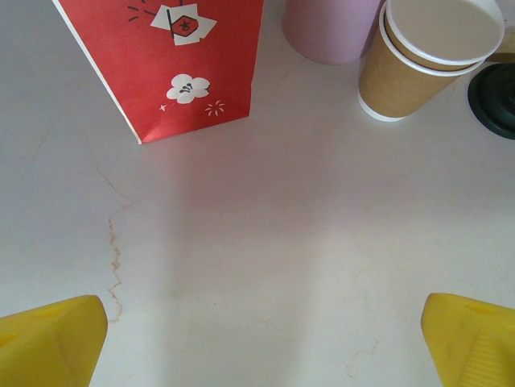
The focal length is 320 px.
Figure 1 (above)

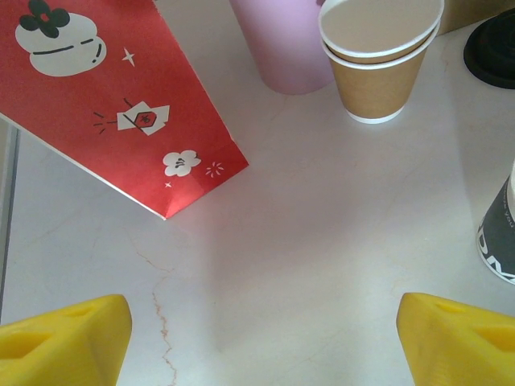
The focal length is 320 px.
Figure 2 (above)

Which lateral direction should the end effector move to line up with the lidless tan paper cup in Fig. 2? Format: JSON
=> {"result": "right"}
